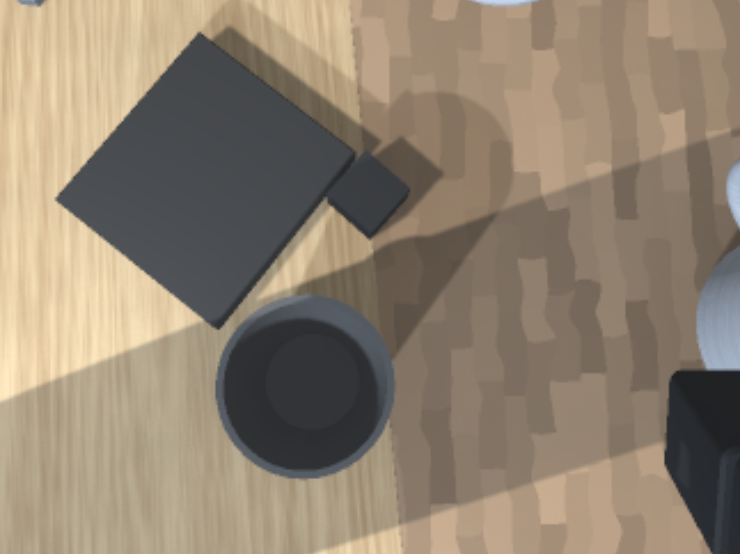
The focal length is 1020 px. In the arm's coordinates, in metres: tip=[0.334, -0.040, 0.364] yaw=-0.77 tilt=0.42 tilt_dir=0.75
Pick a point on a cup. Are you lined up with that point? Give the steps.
Cup: pixel (305, 388)
Where the gripper would land: (334, 376)
Gap right in the image ≈ -0.013 m
Gap up in the image ≈ -0.005 m
Image right, in the arm's axes = (cos(yaw), sin(yaw)) = (cos(-0.77), sin(-0.77)) = (0.718, -0.696)
Image up, in the arm's axes = (-sin(yaw), cos(yaw)) = (0.696, 0.718)
Move = gap right × image right + gap up × image up = -0.013 × (0.718, -0.696) + (-0.005) × (0.696, 0.718) = (-0.013, 0.005) m
Target = tip + move = (0.334, -0.040) + (-0.013, 0.005) = (0.321, -0.035) m
Length of the move = √((-0.013)² + 0.005²) = 0.014 m
Lined up (within 0.02 m)? 0.014 < 0.02, so yes
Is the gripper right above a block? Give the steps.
Block: pixel (367, 195)
Where the gripper would land: (334, 376)
Gap right in the image ≈ 0.015 m
Gap up in the image ≈ 0.080 m
Image right, in the arm's axes = (cos(yaw), sin(yaw)) = (cos(-0.77), sin(-0.77)) = (0.718, -0.696)
Image up, in the arm's axes = (-sin(yaw), cos(yaw)) = (0.696, 0.718)
Move = gap right × image right + gap up × image up = 0.015 × (0.718, -0.696) + 0.080 × (0.696, 0.718) = (0.066, 0.047) m
Target = tip + move = (0.334, -0.040) + (0.066, 0.047) = (0.400, 0.007) m
Length of the move = √(0.066² + 0.047²) = 0.081 m
Lined up (within 0.02 m)? 0.081 ≥ 0.02, so no
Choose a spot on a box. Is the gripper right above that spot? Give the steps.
Box: pixel (207, 179)
Where the gripper would land: (334, 376)
Gap right in the image ≈ -0.058 m
Gap up in the image ≈ 0.087 m
Image right, in the arm's axes = (cos(yaw), sin(yaw)) = (cos(-0.77), sin(-0.77)) = (0.718, -0.696)
Image up, in the arm's axes = (-sin(yaw), cos(yaw)) = (0.696, 0.718)
Move = gap right × image right + gap up × image up = -0.058 × (0.718, -0.696) + 0.087 × (0.696, 0.718) = (0.019, 0.103) m
Target = tip + move = (0.334, -0.040) + (0.019, 0.103) = (0.353, 0.063) m
Length of the move = √(0.019² + 0.103²) = 0.105 m
Lined up (within 0.02 m)? 0.105 ≥ 0.02, so no
